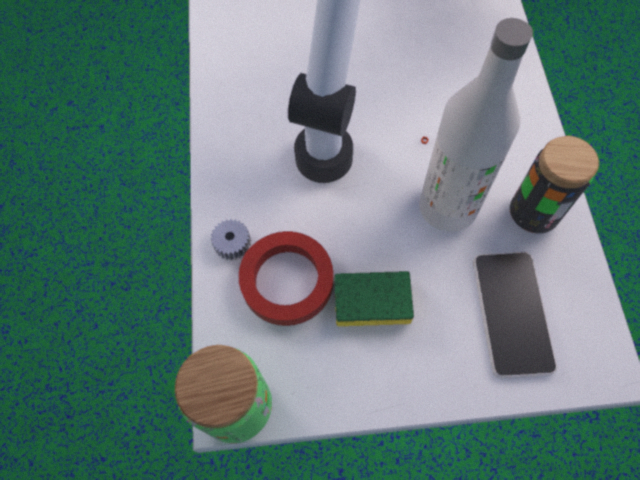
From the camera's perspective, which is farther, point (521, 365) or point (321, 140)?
point (321, 140)

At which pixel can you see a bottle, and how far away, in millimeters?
(475, 134), 555 millimeters

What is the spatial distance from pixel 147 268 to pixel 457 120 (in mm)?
1338

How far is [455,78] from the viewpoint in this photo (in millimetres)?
832

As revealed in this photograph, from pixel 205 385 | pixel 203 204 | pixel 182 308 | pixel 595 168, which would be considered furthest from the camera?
pixel 182 308

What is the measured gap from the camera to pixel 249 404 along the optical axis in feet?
1.748

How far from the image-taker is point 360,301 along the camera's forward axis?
670 mm

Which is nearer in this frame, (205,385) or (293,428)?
(205,385)

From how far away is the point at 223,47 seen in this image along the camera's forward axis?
2.843ft

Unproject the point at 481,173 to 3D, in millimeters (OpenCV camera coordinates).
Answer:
(167, -69, 604)

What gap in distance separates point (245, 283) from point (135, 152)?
1.348 metres

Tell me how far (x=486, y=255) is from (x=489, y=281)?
0.034 meters

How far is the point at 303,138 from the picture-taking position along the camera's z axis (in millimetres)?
754

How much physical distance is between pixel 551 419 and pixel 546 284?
969 mm

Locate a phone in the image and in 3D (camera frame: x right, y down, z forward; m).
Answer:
(514,316), at (0.225, 0.089, 0.677)

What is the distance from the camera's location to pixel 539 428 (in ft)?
4.939

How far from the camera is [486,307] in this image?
0.682m

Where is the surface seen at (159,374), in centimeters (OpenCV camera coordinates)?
(-43.6, 36.6, 158.8)

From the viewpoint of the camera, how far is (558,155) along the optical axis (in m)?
0.626
